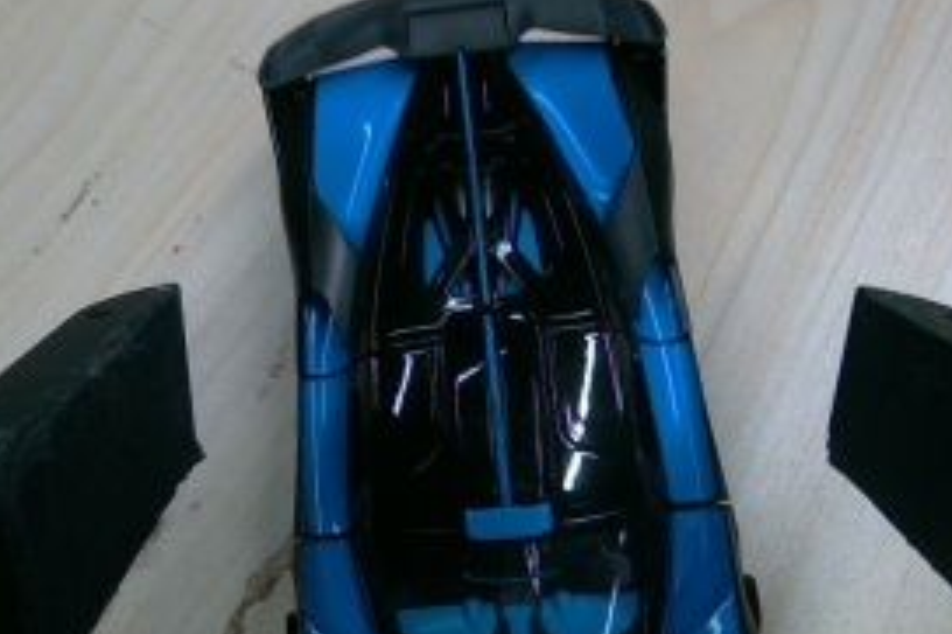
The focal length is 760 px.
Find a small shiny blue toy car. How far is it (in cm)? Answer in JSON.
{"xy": [519, 537], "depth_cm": 10.4}
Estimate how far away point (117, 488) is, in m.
0.076
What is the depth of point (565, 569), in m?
0.105
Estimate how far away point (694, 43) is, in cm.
16.2
